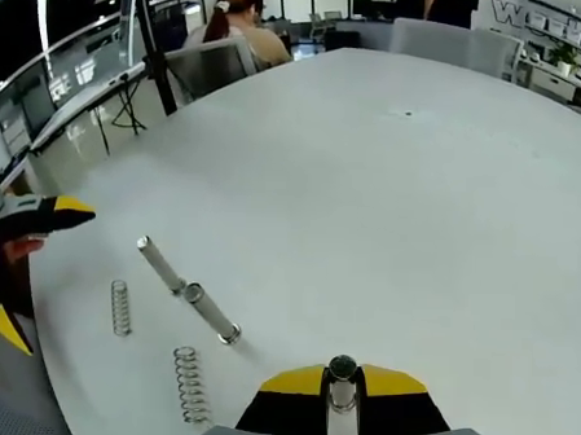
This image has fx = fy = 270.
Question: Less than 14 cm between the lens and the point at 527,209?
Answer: no

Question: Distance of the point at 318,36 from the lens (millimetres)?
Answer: ~4462 mm

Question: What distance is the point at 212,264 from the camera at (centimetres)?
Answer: ~22.8 cm

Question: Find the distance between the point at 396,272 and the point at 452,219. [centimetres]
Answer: ~8.7 cm

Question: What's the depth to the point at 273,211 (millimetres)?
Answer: ~265 mm

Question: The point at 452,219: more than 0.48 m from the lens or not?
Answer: no

